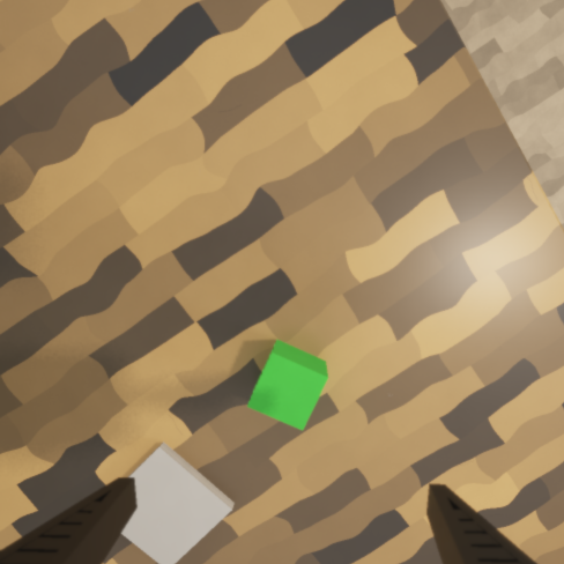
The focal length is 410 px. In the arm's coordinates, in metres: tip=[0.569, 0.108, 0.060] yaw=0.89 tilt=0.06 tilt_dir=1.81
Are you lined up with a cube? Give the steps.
Cube: at (289, 385)
Going straight down, the gripper lands at: (293, 388)
Error right in the picture: about -0.002 m
Error up in the picture: about 0.001 m
Picture right, in the arm's axes = (cos(yaw), sin(yaw)) = (cos(0.89), sin(0.89)) = (0.629, 0.777)
Picture up, in the arm's axes = (-sin(yaw), cos(yaw)) = (-0.777, 0.629)
Move = error right * picture right + error up * picture up = -0.002 * (0.629, 0.777) + 0.001 * (-0.777, 0.629) = (-0.002, -0.001) m
Target = tip + move = (0.569, 0.108) + (-0.002, -0.001) = (0.567, 0.107) m
Length of the move = sqrt((-0.002)^2 + (-0.001)^2) = 0.002 m
Lined up (within 0.02 m)? 0.002 < 0.02, so yes
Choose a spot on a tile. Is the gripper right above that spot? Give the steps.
Tile: at (172, 506)
Going straight down, the gripper lands at: (293, 388)
Error right in the picture: about -0.068 m
Error up in the picture: about -0.078 m
Picture right, in the arm's axes = (cos(yaw), sin(yaw)) = (cos(0.89), sin(0.89)) = (0.629, 0.777)
Picture up, in the arm's axes = (-sin(yaw), cos(yaw)) = (-0.777, 0.629)
Move = error right * picture right + error up * picture up = -0.068 * (0.629, 0.777) + (-0.078) * (-0.777, 0.629) = (0.018, -0.102) m
Target = tip + move = (0.569, 0.108) + (0.018, -0.102) = (0.587, 0.006) m
Length of the move = sqrt(0.018^2 + (-0.102)^2) = 0.104 m
Lined up (within 0.02 m)? 0.104 >= 0.02, so no
